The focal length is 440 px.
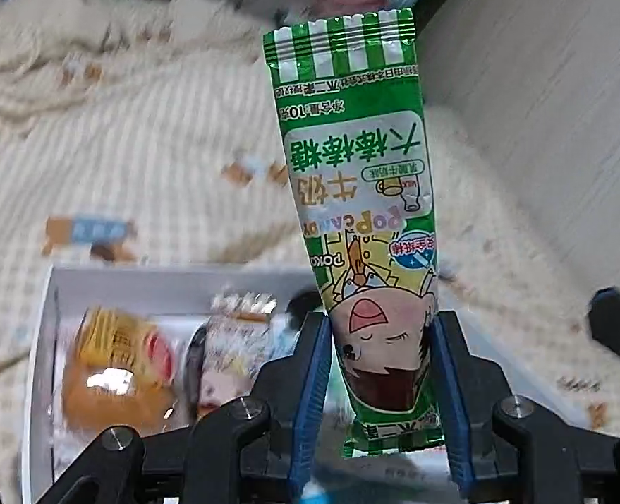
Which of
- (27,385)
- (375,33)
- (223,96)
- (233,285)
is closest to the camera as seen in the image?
(375,33)

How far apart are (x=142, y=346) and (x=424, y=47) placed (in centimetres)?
158.9

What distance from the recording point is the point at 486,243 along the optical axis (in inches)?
20.68

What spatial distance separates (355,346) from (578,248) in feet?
2.772

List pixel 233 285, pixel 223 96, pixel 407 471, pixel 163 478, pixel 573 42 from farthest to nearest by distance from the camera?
pixel 573 42 → pixel 223 96 → pixel 233 285 → pixel 407 471 → pixel 163 478

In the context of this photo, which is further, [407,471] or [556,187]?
[556,187]

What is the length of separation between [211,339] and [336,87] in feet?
0.524

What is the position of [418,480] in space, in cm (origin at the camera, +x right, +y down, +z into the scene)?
(4.9, 11.5, 19.0)

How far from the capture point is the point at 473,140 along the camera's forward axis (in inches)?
44.64

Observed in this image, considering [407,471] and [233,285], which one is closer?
[407,471]

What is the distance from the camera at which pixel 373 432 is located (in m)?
0.122

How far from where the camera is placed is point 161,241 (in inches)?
11.36

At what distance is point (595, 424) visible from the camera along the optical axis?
0.314 m

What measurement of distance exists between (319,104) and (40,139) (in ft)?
1.232

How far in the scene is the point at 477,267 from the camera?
411 millimetres

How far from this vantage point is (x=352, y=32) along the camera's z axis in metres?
0.098

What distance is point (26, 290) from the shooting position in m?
0.232

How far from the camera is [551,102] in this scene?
0.882 m

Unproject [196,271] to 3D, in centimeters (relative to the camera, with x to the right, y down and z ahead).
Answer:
(-6.8, 1.2, 25.4)

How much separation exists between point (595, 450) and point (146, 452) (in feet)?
0.281

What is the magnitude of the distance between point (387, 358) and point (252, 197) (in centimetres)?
31.0

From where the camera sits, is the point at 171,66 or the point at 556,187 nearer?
the point at 171,66

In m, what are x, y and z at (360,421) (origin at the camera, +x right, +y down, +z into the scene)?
(0.014, 0.051, 0.122)
